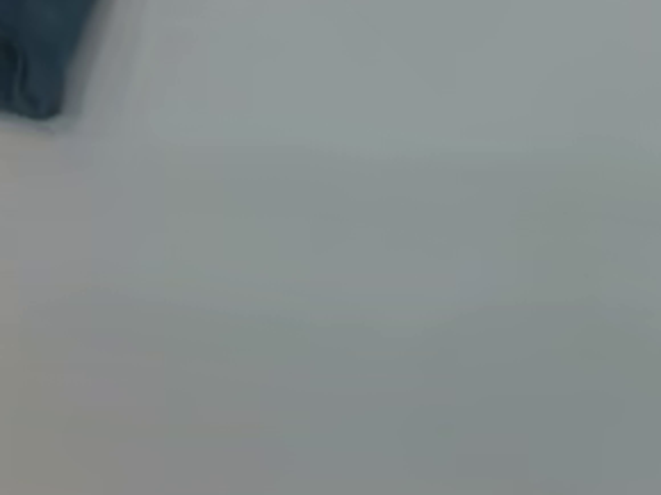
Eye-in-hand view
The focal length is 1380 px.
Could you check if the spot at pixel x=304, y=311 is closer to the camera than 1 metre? Yes.
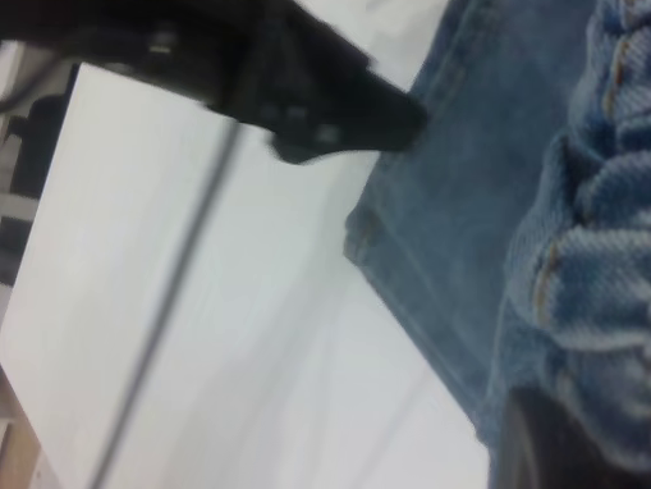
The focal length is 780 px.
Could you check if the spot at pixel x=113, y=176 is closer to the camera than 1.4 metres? Yes.
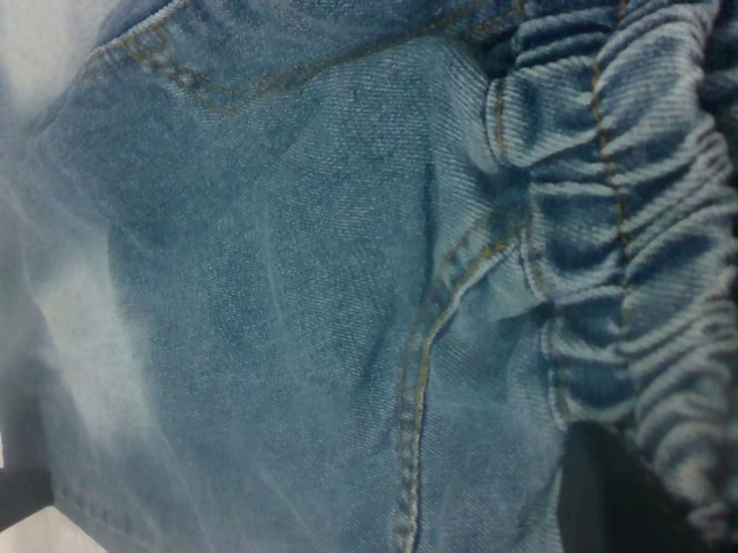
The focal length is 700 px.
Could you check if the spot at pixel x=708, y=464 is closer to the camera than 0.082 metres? No.
